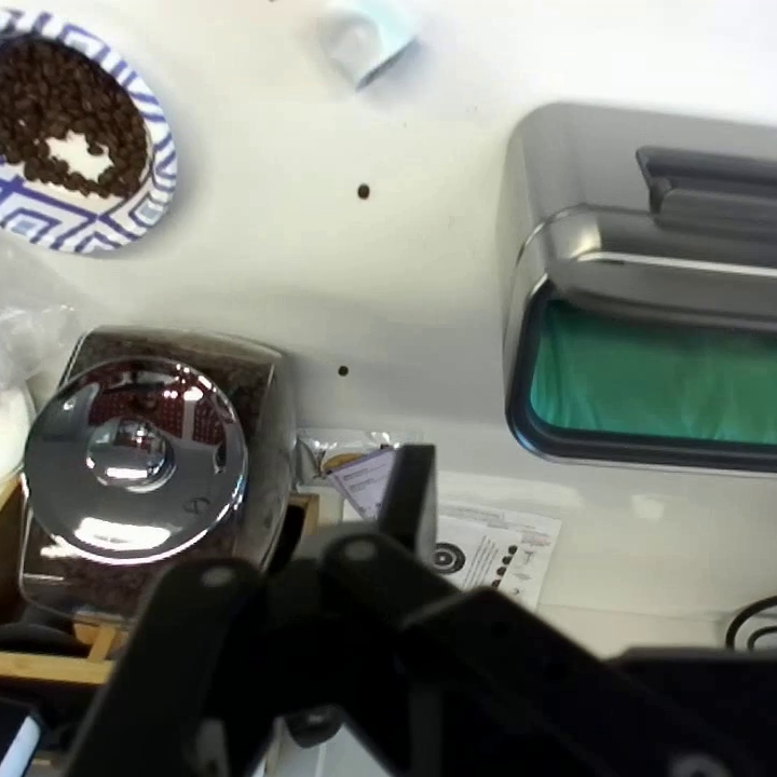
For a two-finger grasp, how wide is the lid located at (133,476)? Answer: 0.126 meters
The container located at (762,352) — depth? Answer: 0.502 meters
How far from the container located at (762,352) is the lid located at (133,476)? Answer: 0.396 meters
